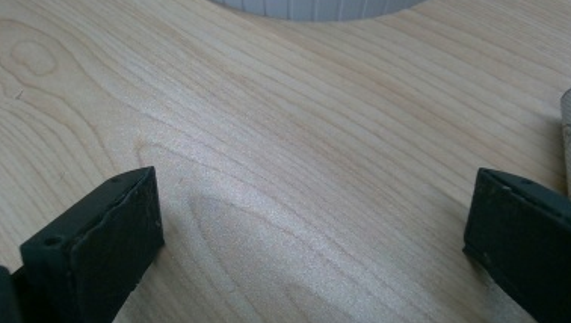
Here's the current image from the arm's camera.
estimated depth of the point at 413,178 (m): 0.105
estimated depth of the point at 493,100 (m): 0.119
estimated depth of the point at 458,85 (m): 0.123
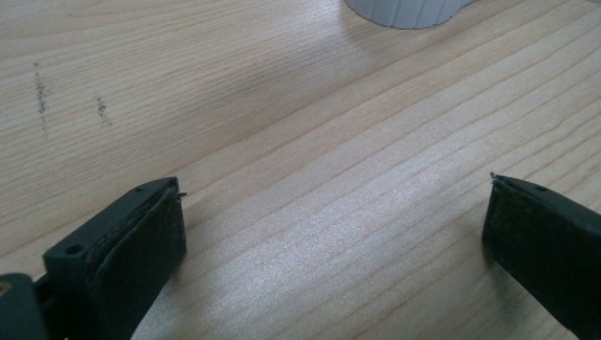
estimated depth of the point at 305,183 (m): 0.104
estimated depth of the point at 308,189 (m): 0.103
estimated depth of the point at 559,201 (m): 0.068
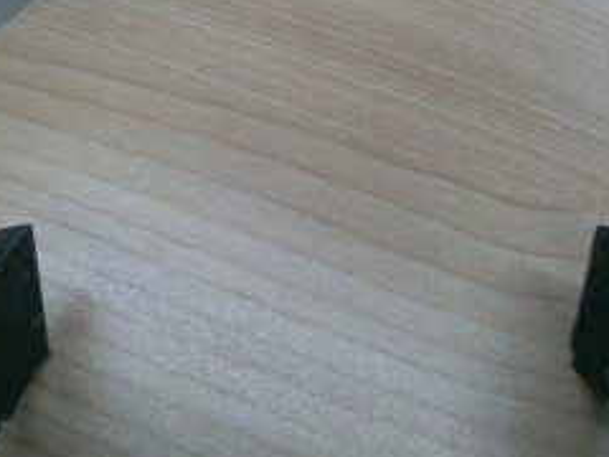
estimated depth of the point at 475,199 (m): 0.111
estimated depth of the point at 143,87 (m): 0.118
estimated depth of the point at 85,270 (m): 0.099
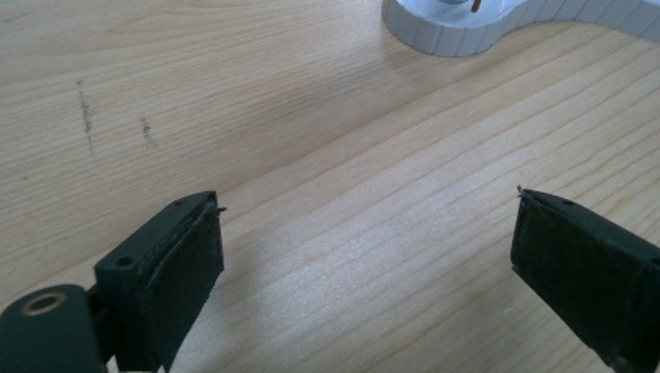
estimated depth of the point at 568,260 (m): 0.074
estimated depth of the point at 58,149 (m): 0.128
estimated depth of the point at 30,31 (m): 0.154
